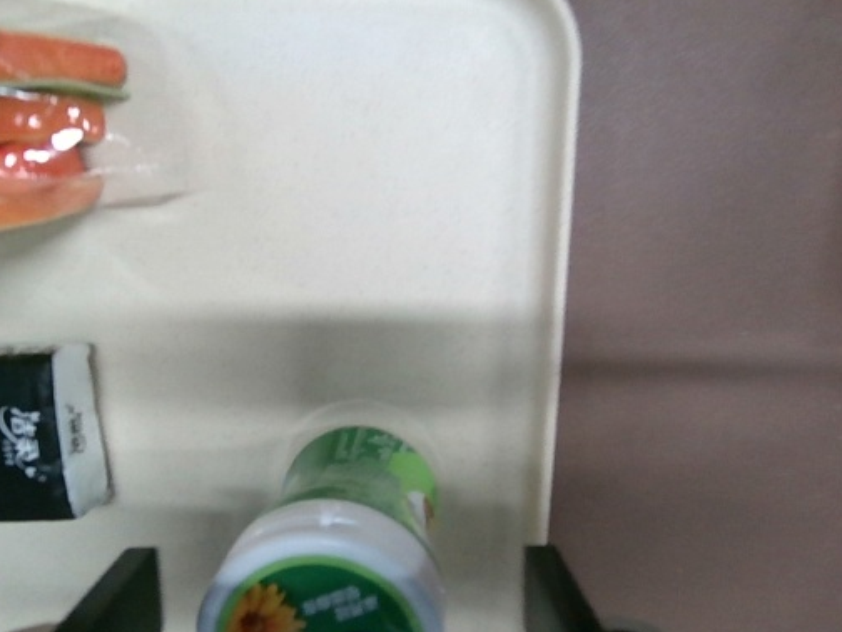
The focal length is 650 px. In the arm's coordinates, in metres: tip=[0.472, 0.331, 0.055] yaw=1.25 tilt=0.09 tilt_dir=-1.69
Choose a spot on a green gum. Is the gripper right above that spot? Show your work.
Green gum: pixel (333, 617)
Spot straight below the gripper: (347, 554)
Error right in the image: about -0.001 m
Error up in the image: about -0.003 m
Image right, in the arm's axes = (cos(yaw), sin(yaw)) = (cos(1.25), sin(1.25)) = (0.315, 0.949)
Image up, in the arm's axes = (-sin(yaw), cos(yaw)) = (-0.949, 0.315)
Move = error right * image right + error up * image up = -0.001 * (0.315, 0.949) + (-0.003) * (-0.949, 0.315) = (0.003, -0.002) m
New position = tip + move = (0.472, 0.331) + (0.003, -0.002) = (0.475, 0.329) m
Length of the move = sqrt(0.003^2 + (-0.002)^2) = 0.004 m
Lined up (within 0.02 m)? 0.004 < 0.02, so yes
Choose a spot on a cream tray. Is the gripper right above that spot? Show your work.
Cream tray: pixel (349, 183)
Spot straight below the gripper: (347, 554)
Error right in the image: about -0.006 m
Error up in the image: about 0.093 m
Image right, in the arm's axes = (cos(yaw), sin(yaw)) = (cos(1.25), sin(1.25)) = (0.315, 0.949)
Image up, in the arm's axes = (-sin(yaw), cos(yaw)) = (-0.949, 0.315)
Move = error right * image right + error up * image up = -0.006 * (0.315, 0.949) + 0.093 * (-0.949, 0.315) = (-0.090, 0.024) m
New position = tip + move = (0.472, 0.331) + (-0.090, 0.024) = (0.382, 0.355) m
Length of the move = sqrt((-0.090)^2 + 0.024^2) = 0.093 m
Lined up (within 0.02 m)? 0.093 >= 0.02, so no
